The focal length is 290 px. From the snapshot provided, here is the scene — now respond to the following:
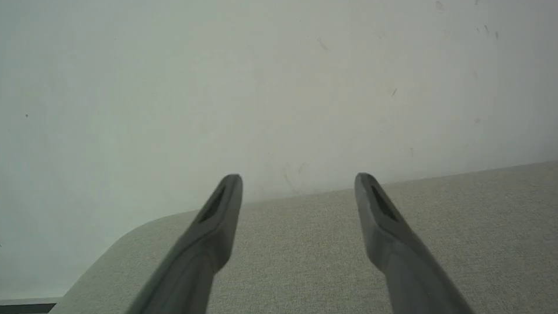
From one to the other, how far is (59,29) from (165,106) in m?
0.224

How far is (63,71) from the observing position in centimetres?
55.9

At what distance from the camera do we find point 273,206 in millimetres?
472

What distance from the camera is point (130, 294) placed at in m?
0.366

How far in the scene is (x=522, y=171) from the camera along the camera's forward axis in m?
0.362

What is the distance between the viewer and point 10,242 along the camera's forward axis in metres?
0.802

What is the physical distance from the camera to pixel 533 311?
20.0cm

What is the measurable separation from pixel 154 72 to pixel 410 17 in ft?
1.523

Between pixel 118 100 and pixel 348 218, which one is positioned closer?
pixel 348 218

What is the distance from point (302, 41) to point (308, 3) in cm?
6.1

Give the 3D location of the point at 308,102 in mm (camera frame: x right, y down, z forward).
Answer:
(56, -104, 535)

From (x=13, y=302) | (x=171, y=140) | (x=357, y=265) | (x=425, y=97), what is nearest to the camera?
(x=357, y=265)

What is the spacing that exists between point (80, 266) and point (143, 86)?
574mm

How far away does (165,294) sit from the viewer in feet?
0.217

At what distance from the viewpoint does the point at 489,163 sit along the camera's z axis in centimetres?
54.8

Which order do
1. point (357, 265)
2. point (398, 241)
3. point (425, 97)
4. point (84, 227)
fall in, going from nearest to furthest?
point (398, 241), point (357, 265), point (425, 97), point (84, 227)

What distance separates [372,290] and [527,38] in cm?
50.6

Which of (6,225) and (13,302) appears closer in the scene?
(6,225)

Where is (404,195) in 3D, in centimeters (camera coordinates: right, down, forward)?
(17.7, 5.5, 39.3)

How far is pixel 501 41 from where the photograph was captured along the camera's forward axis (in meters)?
0.441

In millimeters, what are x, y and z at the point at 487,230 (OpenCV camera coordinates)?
(223, 79, 286)

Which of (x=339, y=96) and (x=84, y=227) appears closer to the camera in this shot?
(x=339, y=96)

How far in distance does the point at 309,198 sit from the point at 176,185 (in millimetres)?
341
